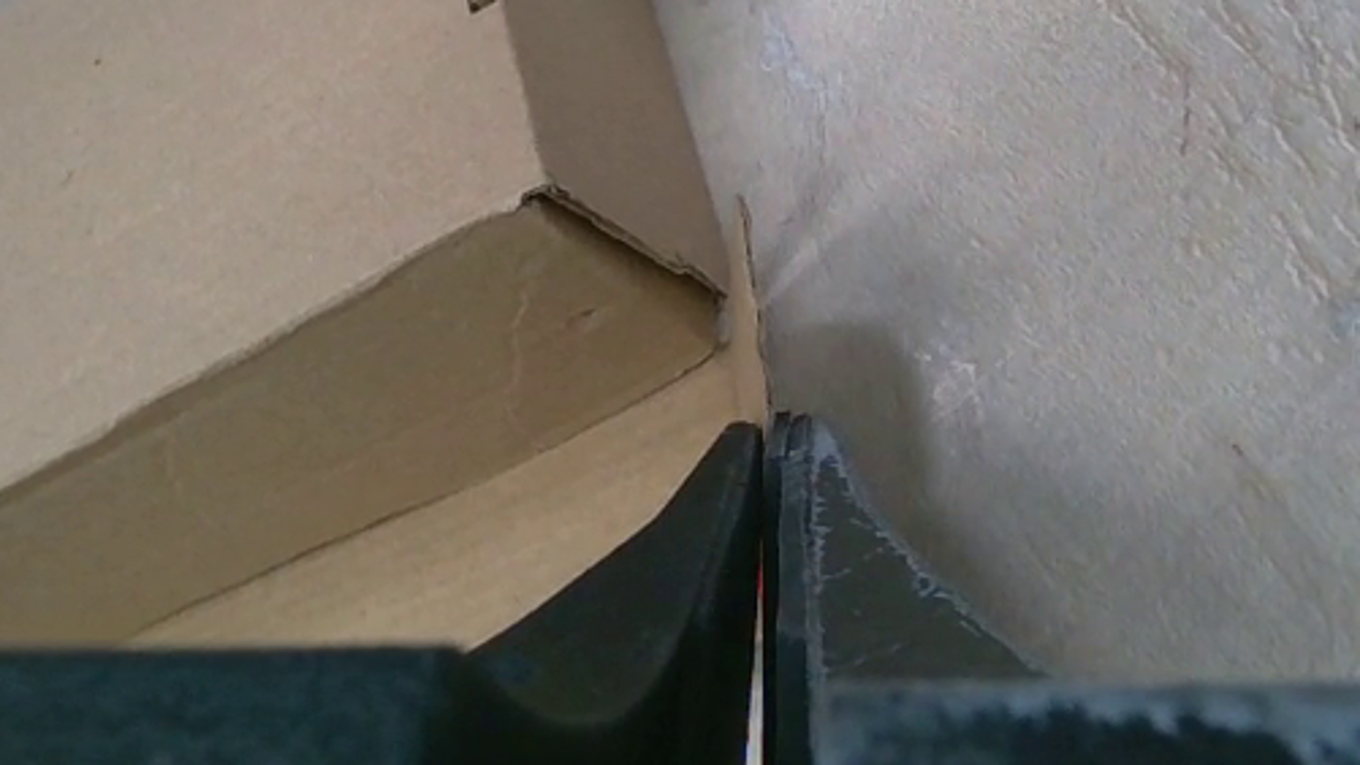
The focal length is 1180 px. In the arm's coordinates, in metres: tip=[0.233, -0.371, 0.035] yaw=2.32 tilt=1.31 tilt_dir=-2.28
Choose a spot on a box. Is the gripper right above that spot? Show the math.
Box: at (215, 280)
Spot straight below the gripper: (850, 473)
Offset right in the image ≈ -0.068 m
Offset up in the image ≈ 0.019 m
Image right, in the arm's axes = (cos(yaw), sin(yaw)) = (cos(2.32), sin(2.32)) = (-0.681, 0.732)
Image up, in the arm's axes = (-sin(yaw), cos(yaw)) = (-0.732, -0.681)
Move = offset right × image right + offset up × image up = -0.068 × (-0.681, 0.732) + 0.019 × (-0.732, -0.681) = (0.032, -0.063) m
Goal = tip + move = (0.233, -0.371) + (0.032, -0.063) = (0.265, -0.434) m
Length of the move = √(0.032² + (-0.063)²) = 0.071 m
Lined up (within 0.02 m)? 0.071 ≥ 0.02, so no
